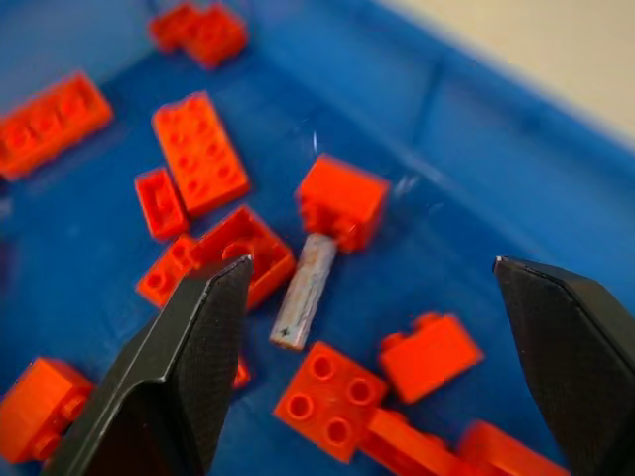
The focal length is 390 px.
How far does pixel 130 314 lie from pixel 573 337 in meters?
0.160

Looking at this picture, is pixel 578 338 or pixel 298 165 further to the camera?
pixel 298 165

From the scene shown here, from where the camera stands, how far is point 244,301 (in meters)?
0.095

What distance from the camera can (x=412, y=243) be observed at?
16.9 centimetres

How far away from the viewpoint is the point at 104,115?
210mm

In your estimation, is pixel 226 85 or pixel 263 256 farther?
pixel 226 85

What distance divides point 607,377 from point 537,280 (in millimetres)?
24

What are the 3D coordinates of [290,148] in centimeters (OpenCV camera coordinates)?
(-1.1, -4.5, 19.6)

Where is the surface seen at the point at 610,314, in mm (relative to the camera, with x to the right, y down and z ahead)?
(50, 13, 66)

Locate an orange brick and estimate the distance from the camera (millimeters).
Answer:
(339, 200), 154 millimeters

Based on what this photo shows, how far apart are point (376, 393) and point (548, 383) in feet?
0.213

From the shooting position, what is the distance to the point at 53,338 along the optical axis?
0.543ft

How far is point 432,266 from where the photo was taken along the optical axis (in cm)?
16.4

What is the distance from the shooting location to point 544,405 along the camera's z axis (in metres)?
0.079

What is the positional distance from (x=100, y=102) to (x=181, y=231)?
0.095m

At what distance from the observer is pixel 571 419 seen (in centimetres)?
7.0

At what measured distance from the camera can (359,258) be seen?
0.168m

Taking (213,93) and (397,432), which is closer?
(397,432)

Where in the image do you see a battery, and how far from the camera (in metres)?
(303,291), 0.156 metres
